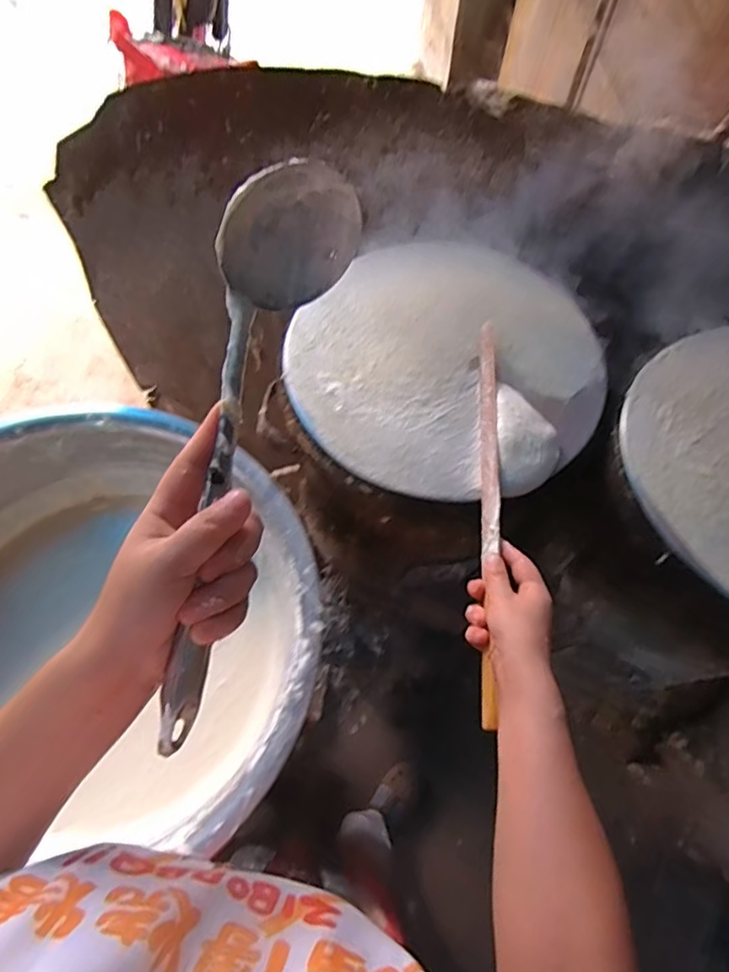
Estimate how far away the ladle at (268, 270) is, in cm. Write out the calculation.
Opposite edges: (354, 186), (160, 749)
Actual span ~ 33.7 cm
Apparent span = sqrt((354 - 160)**2 + (749 - 186)**2) = 595 px
Focal length ~ 560 px
Depth = focal length * actual span / apparent span = 560 * 33.7 / 595 = 31.7 cm
